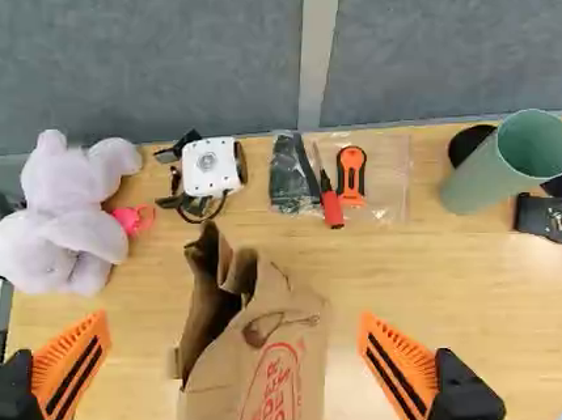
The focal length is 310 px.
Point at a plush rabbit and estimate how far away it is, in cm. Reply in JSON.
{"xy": [60, 244], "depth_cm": 43.9}
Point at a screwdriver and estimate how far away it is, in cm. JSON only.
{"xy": [334, 220], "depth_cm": 52.0}
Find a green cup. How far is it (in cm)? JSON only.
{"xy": [532, 148], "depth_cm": 40.2}
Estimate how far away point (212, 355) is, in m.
0.229
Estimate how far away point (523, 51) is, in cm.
43.9
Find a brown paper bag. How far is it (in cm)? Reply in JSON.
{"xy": [253, 346], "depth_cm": 28.3}
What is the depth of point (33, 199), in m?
0.493
